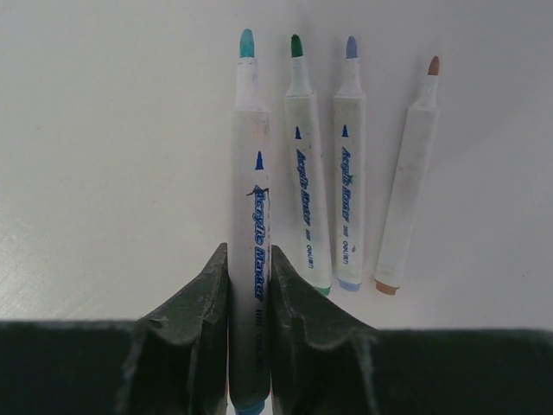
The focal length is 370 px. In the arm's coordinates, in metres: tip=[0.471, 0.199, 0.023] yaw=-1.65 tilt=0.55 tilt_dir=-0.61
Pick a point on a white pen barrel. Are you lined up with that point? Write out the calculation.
White pen barrel: at (250, 252)
Where the gripper would land: (243, 238)
Error right in the picture ≈ -0.013 m
Error up in the picture ≈ 0.025 m (measured parallel to the ground, though from here the point appears below the landing spot)
Picture right, in the arm's axes = (cos(yaw), sin(yaw)) = (cos(-1.65), sin(-1.65)) = (-0.079, -0.997)
Picture up, in the arm's axes = (-sin(yaw), cos(yaw)) = (0.997, -0.079)
Move = error right × picture right + error up × picture up = -0.013 × (-0.079, -0.997) + 0.025 × (0.997, -0.079) = (0.026, 0.011) m
Target = tip + move = (0.471, 0.199) + (0.026, 0.011) = (0.497, 0.210) m
Distance to move = √(0.026² + 0.011²) = 0.028 m
Lined up (within 0.02 m)? 0.028 ≥ 0.02, so no
